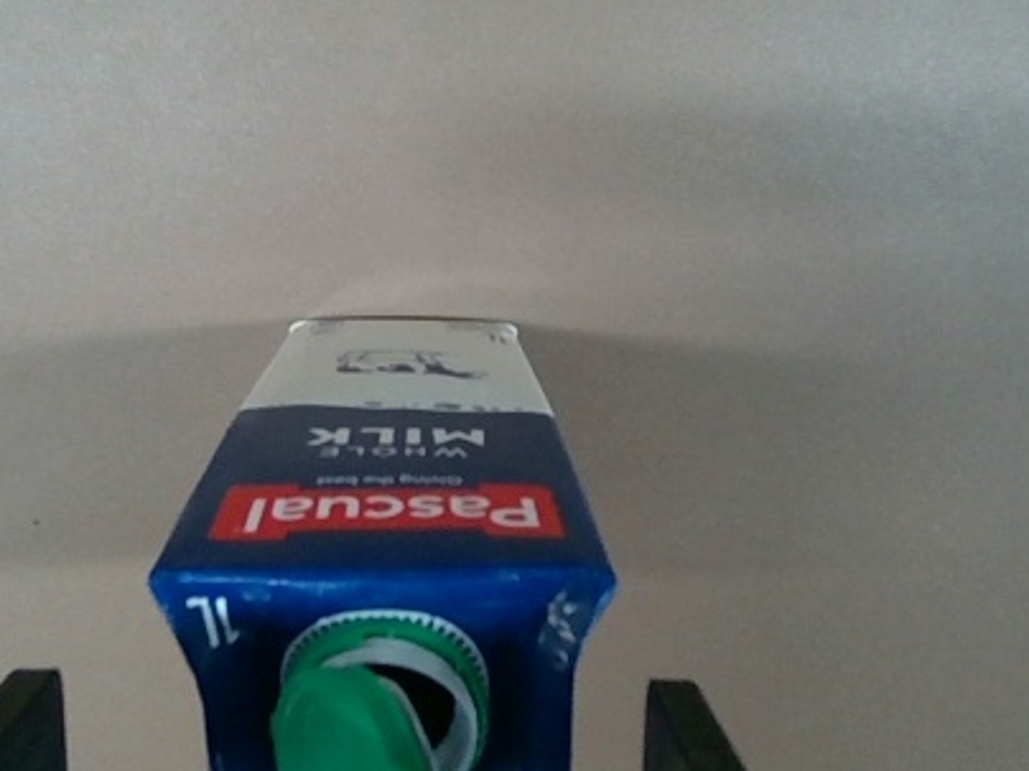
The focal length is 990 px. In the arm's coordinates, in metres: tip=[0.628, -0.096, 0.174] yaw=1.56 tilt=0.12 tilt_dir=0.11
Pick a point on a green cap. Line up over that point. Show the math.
Green cap: at (350, 749)
Spot straight below the gripper: (356, 732)
Gap right in the image ≈ 0.001 m
Gap up in the image ≈ 0.017 m
Image right, in the arm's axes = (cos(yaw), sin(yaw)) = (cos(1.56), sin(1.56)) = (0.011, 1.000)
Image up, in the arm's axes = (-sin(yaw), cos(yaw)) = (-1.000, 0.011)
Move = gap right · image right + gap up · image up = 0.001 · (0.011, 1.000) + 0.017 · (-1.000, 0.011) = (-0.017, 0.001) m
Target = tip + move = (0.628, -0.096) + (-0.017, 0.001) = (0.611, -0.095) m
Distance to move = √((-0.017)² + 0.001²) = 0.017 m
Lined up already (within 0.02 m)? 0.017 < 0.02, so yes
